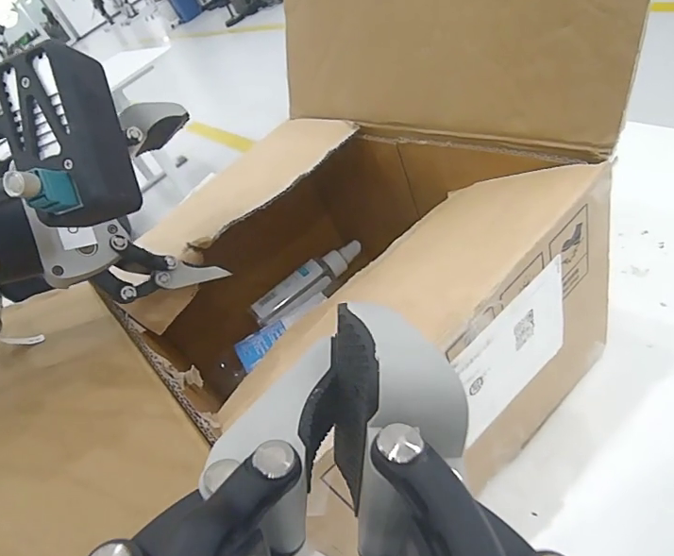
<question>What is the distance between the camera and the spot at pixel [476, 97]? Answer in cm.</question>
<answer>27.7 centimetres.</answer>
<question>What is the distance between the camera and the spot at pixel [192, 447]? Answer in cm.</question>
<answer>19.7 centimetres.</answer>
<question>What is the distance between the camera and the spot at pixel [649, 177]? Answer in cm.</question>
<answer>42.5 centimetres.</answer>
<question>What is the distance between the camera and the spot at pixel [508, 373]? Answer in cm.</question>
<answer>23.6 centimetres.</answer>
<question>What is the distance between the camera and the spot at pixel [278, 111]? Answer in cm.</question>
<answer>277.9 centimetres.</answer>
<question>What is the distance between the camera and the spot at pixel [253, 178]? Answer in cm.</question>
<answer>37.5 centimetres.</answer>
